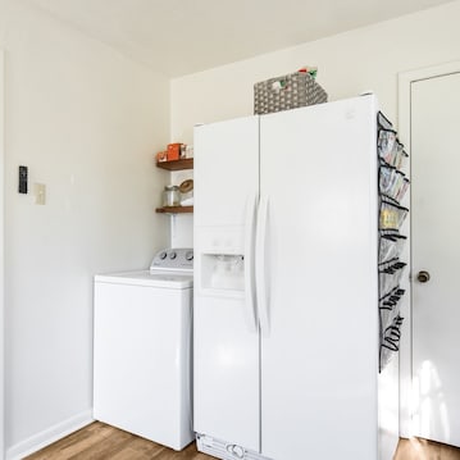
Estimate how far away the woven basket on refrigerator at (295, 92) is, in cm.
193.1
